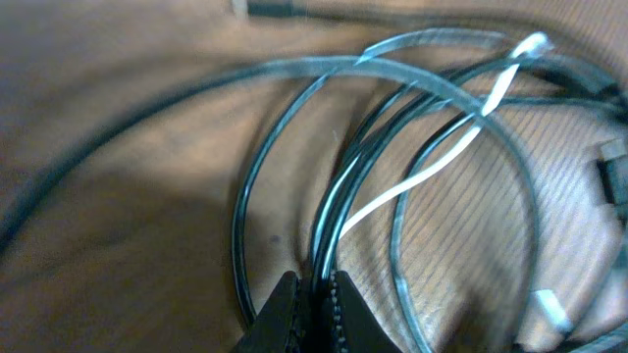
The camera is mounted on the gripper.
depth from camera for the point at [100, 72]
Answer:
114mm.
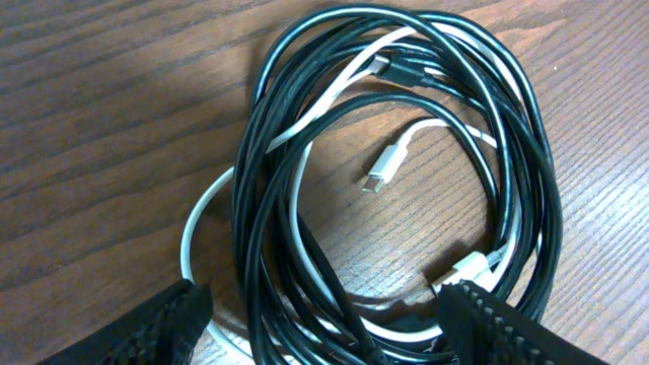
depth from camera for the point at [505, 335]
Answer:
64mm.
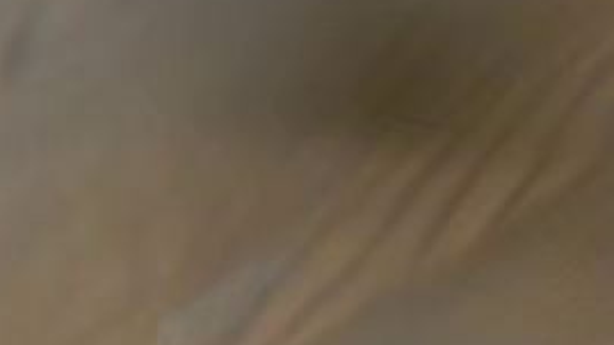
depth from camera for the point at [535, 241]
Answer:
363mm.
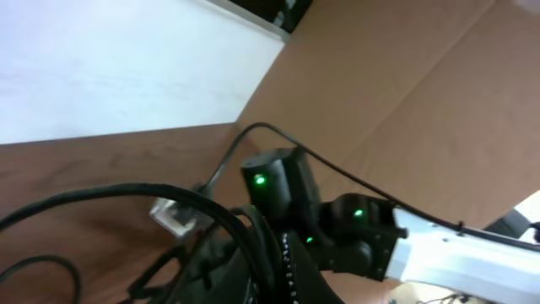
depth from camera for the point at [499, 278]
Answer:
233mm.
